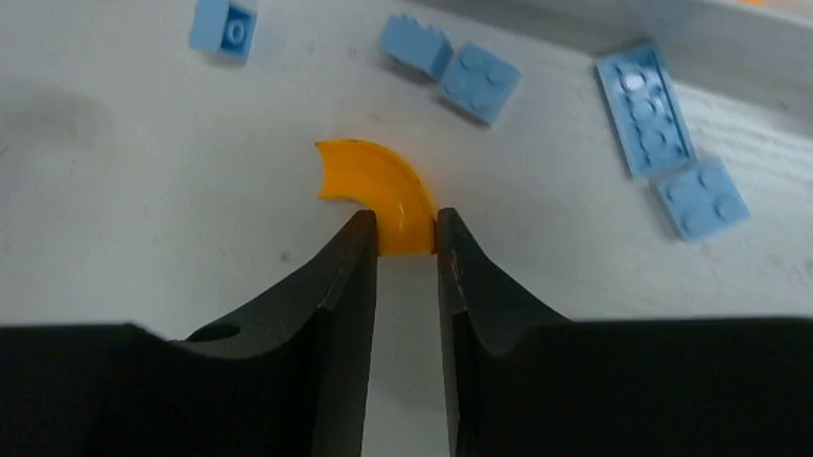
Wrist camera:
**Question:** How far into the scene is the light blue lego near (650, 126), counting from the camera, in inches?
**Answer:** 5.6 inches

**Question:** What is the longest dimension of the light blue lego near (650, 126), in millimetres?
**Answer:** 32 millimetres

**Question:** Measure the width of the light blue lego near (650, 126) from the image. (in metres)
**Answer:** 0.016 metres

